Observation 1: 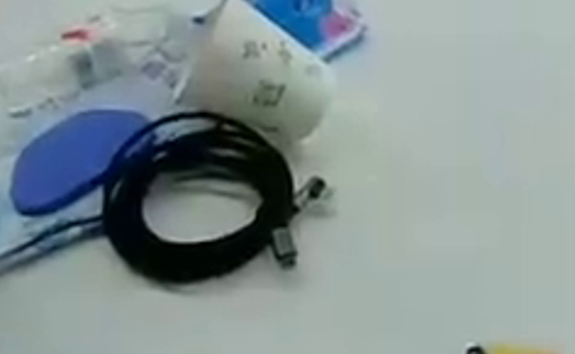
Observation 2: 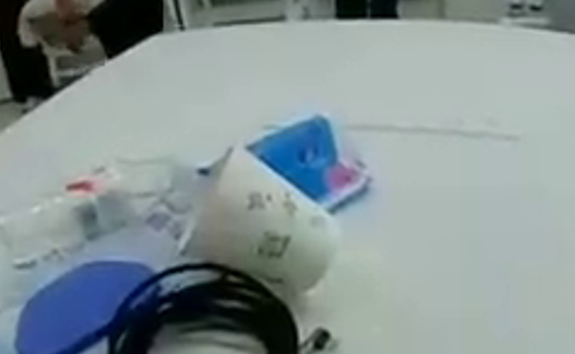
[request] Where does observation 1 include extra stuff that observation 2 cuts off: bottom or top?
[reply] bottom
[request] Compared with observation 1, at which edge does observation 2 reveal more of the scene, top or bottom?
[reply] top
